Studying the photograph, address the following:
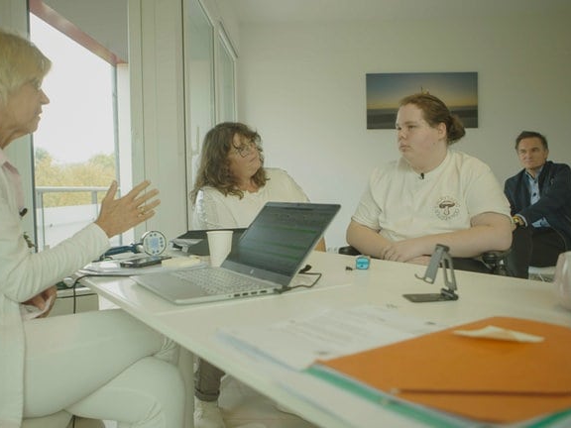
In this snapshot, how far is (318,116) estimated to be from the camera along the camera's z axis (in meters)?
5.51

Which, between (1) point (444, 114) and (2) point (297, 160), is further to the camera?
(2) point (297, 160)

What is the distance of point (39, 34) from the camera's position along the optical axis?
2.48m

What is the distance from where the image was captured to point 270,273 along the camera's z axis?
109cm

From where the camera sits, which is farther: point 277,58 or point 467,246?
point 277,58

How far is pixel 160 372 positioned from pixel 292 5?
468 cm

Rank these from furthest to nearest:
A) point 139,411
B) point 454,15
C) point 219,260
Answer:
1. point 454,15
2. point 219,260
3. point 139,411

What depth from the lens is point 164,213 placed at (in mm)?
3128

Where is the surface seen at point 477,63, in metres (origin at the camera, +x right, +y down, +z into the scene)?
(2.19, -1.72, 5.48)

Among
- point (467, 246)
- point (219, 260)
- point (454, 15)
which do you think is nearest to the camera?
point (219, 260)

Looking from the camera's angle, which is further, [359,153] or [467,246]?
[359,153]

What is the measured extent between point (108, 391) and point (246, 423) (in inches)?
36.8

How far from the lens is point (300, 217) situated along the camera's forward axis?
3.80 feet

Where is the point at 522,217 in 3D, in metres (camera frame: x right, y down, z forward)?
(1.66, 0.02, 3.36)

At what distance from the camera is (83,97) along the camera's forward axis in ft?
12.8

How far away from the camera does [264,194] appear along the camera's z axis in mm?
2490

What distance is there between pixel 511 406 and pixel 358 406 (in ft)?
0.44

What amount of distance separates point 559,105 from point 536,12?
1.09m

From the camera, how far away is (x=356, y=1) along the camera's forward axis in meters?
4.92

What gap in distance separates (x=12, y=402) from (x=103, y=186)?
507 centimetres

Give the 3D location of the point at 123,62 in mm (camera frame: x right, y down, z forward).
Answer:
(-1423, -1326, 4108)

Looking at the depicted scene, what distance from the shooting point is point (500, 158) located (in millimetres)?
5498

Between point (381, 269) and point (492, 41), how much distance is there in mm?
5134
